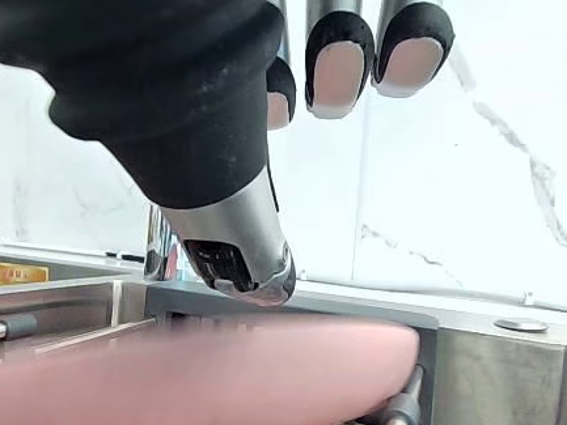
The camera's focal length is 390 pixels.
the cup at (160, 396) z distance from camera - 117 millimetres
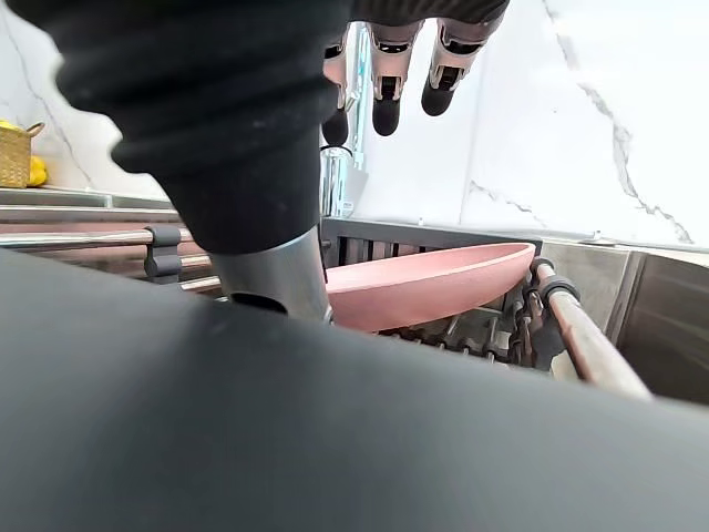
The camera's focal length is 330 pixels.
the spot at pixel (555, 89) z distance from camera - 468 millimetres
